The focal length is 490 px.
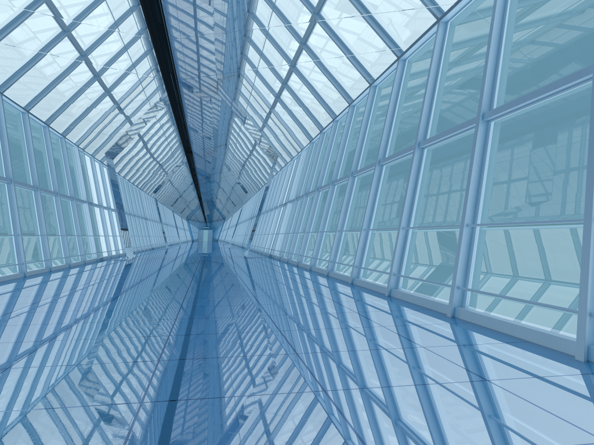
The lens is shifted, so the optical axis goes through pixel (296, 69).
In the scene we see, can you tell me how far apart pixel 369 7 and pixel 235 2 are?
7.26 ft

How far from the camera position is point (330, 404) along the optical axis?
102 inches

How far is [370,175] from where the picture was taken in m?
27.6

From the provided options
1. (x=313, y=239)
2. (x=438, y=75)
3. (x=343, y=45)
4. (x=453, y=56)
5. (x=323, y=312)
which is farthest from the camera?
(x=453, y=56)

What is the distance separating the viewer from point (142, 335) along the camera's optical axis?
176 inches

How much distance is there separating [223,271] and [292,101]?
4.71 metres

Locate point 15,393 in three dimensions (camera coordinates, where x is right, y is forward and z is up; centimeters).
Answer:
(-162, 283, -187)

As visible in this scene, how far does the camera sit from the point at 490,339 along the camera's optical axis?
4132mm

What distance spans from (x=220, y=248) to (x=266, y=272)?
2787 cm

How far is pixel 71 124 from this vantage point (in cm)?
1553

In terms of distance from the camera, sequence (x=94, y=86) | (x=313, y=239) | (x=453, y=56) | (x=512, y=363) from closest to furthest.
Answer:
(x=512, y=363)
(x=94, y=86)
(x=313, y=239)
(x=453, y=56)

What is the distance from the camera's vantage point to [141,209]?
1444 inches

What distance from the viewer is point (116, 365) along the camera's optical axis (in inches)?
135

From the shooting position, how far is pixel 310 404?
102 inches

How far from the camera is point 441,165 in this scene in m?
32.5

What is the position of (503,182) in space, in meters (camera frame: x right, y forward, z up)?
(15.15, 35.98, -8.26)

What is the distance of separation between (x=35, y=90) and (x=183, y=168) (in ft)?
32.6

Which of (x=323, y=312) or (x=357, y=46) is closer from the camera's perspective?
(x=323, y=312)

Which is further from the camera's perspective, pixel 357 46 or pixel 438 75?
pixel 357 46

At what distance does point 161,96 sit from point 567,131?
40.7 metres

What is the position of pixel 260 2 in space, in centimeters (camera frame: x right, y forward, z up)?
(-49, 655, 90)

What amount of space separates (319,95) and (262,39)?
4.80 m

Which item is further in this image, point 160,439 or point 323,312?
point 323,312
